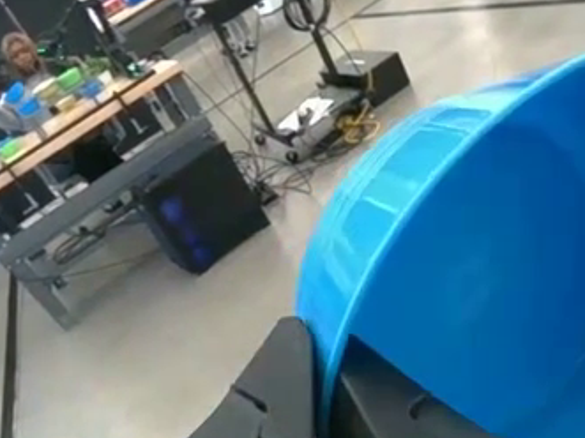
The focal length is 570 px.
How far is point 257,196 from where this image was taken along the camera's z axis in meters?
2.849

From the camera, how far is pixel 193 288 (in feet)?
8.522

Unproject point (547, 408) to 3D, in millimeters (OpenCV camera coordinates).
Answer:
(68, 51, 153)

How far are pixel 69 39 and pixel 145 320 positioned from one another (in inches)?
65.45

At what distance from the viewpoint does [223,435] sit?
6.3 cm

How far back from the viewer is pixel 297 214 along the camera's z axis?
2731 mm

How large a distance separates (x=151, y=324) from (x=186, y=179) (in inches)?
26.19

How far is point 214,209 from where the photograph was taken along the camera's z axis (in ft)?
8.627

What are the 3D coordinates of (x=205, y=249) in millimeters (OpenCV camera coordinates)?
(-408, 147, 2658)

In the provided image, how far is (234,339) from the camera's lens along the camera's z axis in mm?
2149

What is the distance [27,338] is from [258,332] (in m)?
1.538

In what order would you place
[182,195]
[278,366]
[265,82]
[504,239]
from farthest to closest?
[265,82], [182,195], [504,239], [278,366]

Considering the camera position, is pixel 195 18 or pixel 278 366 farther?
pixel 195 18

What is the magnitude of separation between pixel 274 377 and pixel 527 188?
8.8 cm

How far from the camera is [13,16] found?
12.863ft

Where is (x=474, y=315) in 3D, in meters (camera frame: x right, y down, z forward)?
(0.047, 0.025, 0.149)

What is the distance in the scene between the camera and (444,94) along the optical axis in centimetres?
310.7

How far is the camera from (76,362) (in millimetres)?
2525

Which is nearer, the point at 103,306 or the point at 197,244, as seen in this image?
the point at 197,244

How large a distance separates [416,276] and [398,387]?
0.207 feet

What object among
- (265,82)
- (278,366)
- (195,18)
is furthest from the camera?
(265,82)

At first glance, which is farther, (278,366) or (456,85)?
(456,85)

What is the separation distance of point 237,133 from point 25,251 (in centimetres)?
143.5
